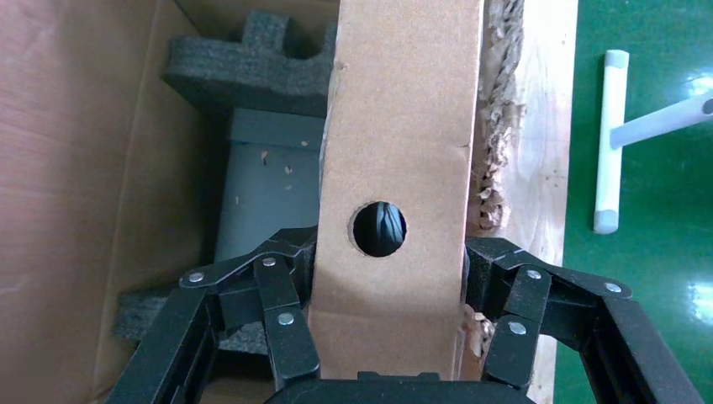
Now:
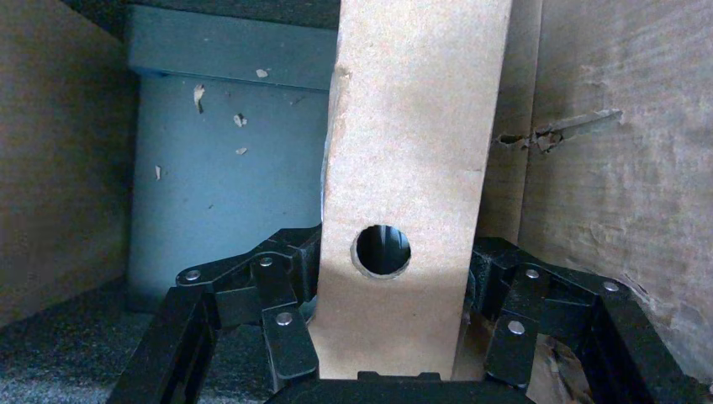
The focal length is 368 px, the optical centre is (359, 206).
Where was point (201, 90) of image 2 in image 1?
[265, 152]
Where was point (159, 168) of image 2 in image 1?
[237, 197]
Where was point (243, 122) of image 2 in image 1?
[290, 171]
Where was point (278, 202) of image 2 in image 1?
[309, 219]
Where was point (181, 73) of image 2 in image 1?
[257, 143]
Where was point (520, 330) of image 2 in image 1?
on the gripper
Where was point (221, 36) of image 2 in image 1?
[281, 123]
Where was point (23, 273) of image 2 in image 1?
[161, 257]
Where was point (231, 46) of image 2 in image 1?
[286, 129]
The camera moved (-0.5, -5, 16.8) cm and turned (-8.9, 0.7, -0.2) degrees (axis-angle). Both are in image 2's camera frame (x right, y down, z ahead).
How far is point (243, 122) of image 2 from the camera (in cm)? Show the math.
Match in image 1: (290, 171)
Lens distortion: small
Without the rotation = (290, 171) rotated by (8.9, -0.7, 0.2) degrees = (284, 112)
Parallax in x = 284 - 243 = 41 px
Pixels from centre = 284 - 359 = -75 px
Depth = (focal length * move right - pixels from centre * move ahead) / parallax = (368 * (-0.5) - (-75) * 16.8) / 41 = (-184 - (-1260)) / 41 = 1076 / 41 = 26.2 cm
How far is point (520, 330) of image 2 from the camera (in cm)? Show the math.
Match in image 1: it moves with the camera, so can't triangulate
Depth by eye: about 8.6 cm
